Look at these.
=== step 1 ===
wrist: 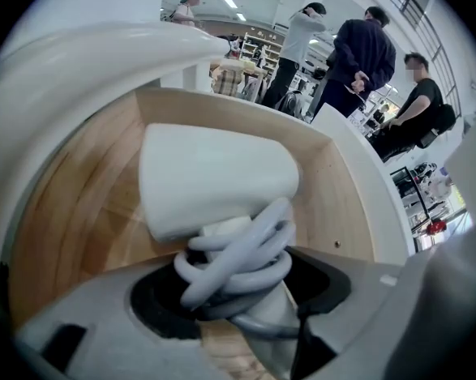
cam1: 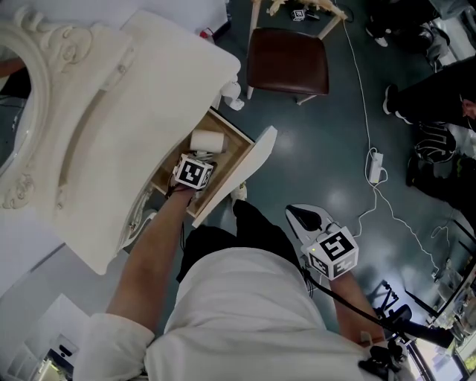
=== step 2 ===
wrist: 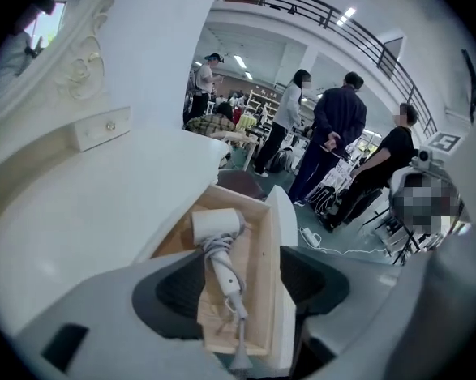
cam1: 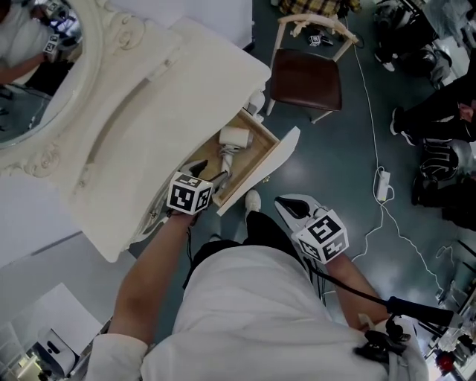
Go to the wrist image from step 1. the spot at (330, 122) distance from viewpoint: 14 cm
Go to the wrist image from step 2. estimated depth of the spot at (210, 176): 26 cm
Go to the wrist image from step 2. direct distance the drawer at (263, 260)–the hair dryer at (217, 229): 12 cm
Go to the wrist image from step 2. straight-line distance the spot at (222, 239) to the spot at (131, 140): 34 cm
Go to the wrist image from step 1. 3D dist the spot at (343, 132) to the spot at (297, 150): 7 cm
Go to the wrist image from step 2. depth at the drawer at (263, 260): 24 cm
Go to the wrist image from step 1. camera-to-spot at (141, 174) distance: 6 cm
